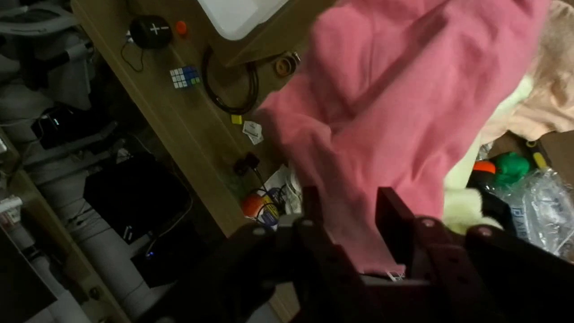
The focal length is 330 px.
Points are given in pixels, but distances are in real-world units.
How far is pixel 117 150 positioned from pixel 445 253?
3.104m

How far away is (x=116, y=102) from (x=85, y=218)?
38.22 inches

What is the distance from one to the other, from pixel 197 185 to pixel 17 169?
5.732 feet

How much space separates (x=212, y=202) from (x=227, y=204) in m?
0.074

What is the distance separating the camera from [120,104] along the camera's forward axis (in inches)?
101.71

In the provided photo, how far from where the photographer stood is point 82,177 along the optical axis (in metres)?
2.760

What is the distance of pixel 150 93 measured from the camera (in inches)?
46.96

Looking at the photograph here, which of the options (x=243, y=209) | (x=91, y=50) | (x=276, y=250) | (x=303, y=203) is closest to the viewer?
(x=276, y=250)

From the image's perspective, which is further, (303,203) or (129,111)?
(129,111)

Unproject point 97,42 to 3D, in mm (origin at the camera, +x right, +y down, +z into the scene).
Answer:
(-718, -455, 1237)

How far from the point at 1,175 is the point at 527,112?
2.866 meters

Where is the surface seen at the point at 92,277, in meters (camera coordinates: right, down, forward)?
(-1.290, 0.755, 2.167)

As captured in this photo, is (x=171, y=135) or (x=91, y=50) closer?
(x=171, y=135)

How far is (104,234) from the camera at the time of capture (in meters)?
2.615

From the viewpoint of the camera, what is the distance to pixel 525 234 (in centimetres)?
62.6

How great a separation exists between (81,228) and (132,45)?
2047 millimetres

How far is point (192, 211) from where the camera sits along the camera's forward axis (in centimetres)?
247.3

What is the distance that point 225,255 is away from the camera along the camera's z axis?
10.5cm

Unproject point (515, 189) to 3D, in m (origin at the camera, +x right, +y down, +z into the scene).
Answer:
(0.451, 0.052, 0.654)

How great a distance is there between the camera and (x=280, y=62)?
0.870m

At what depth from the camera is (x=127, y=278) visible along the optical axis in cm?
250.8

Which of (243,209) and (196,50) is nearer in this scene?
(196,50)

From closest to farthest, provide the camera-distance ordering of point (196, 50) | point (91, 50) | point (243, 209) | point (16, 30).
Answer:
point (196, 50), point (243, 209), point (16, 30), point (91, 50)
